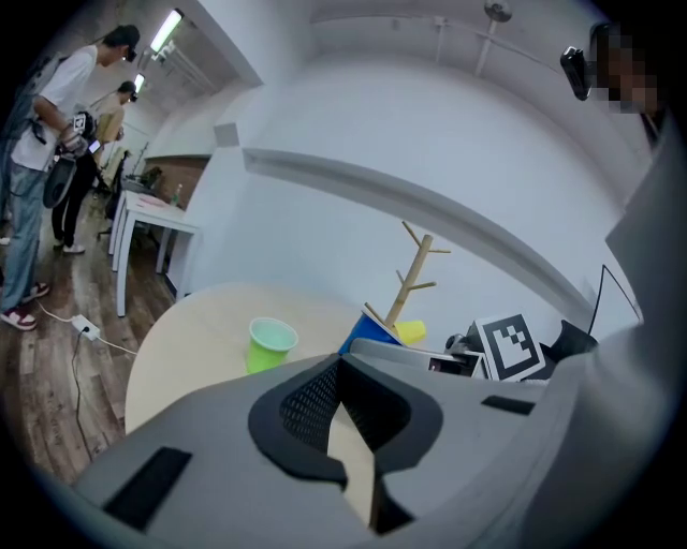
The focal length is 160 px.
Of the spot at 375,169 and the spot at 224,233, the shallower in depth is the spot at 375,169.
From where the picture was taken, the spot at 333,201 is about 1019 millimeters away.
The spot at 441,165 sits 711 millimeters from the camera.
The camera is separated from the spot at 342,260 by 989 millimeters.
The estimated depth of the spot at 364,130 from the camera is 825 millimeters.
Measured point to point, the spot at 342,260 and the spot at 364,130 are 851 millimeters apart.
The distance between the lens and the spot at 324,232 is 1023 millimeters.
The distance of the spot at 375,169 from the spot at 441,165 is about 376 millimeters.
